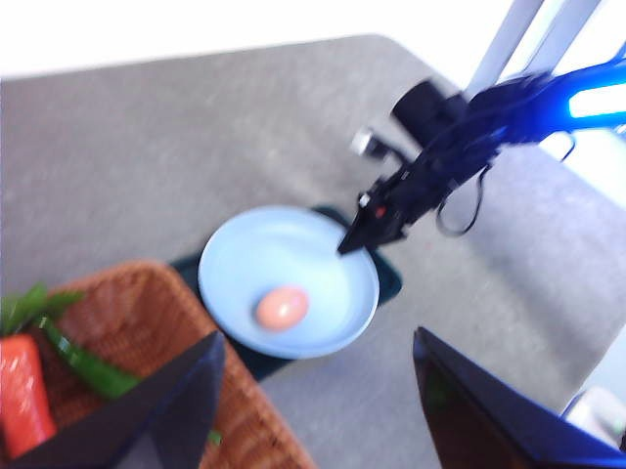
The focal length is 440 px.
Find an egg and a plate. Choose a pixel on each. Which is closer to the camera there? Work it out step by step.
Egg: at (282, 309), depth ≈ 46.8 cm
Plate: at (293, 244), depth ≈ 57.6 cm
Compare the depths: 46.8 < 57.6
Closer: egg
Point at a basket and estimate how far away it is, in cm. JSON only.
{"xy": [147, 312], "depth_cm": 43.6}
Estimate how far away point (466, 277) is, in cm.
63.6
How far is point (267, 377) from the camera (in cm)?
44.9
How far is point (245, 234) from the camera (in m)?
0.554
